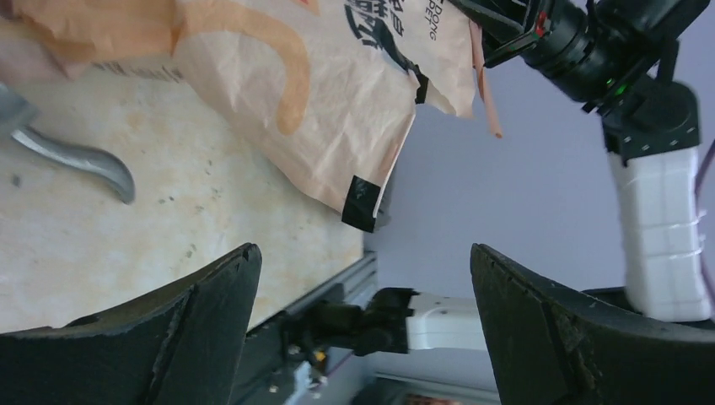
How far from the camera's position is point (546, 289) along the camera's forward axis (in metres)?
0.094

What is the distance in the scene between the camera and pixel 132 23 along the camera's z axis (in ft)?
0.535

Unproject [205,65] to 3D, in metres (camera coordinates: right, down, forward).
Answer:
(-0.070, -0.061, 0.160)

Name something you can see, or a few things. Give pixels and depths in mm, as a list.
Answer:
- grey scoop (76,160): 217 mm
- peach printed paper bag (321,84): 172 mm

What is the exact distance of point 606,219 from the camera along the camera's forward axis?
27.51 inches

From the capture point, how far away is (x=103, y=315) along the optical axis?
0.250 ft

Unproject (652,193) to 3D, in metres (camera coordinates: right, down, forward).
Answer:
(0.279, -0.009, 0.348)

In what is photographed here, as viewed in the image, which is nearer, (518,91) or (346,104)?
(346,104)

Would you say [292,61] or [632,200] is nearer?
[292,61]

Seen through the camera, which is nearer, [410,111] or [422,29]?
[410,111]

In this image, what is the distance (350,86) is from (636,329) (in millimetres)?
148

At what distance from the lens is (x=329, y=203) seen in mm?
189

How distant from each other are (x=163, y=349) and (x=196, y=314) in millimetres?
15

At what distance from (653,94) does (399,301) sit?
35.5cm

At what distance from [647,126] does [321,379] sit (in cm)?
51.8

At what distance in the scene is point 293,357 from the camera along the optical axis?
47.0 centimetres

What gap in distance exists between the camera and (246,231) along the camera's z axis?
394 millimetres

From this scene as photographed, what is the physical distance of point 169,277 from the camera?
297 millimetres
